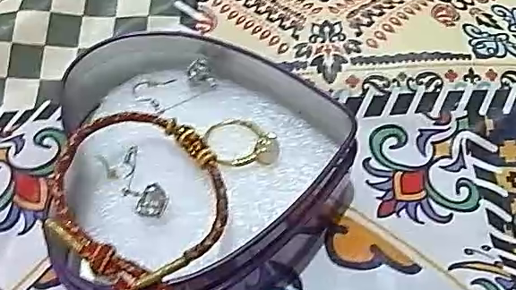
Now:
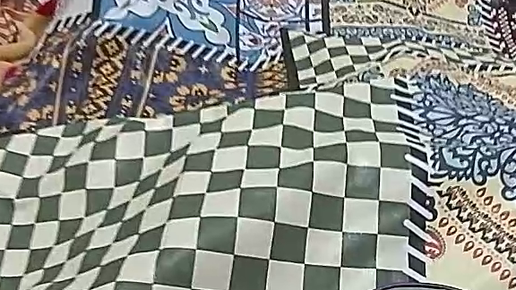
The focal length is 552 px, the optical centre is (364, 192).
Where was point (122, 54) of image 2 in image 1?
out of view
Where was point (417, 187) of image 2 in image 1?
out of view
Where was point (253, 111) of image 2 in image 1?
out of view
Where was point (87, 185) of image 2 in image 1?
out of view
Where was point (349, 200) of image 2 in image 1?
out of view
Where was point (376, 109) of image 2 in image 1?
out of view
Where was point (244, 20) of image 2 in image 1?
out of view
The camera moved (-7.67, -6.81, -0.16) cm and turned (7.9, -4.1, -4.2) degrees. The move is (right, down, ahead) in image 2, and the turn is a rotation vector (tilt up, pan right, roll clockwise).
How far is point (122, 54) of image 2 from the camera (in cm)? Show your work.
Same point in image 1: out of view, so can't triangulate
Estimated depth ≈ 38.6 cm
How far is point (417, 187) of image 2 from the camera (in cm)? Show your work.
Same point in image 1: out of view, so can't triangulate
Estimated depth ≈ 23.9 cm
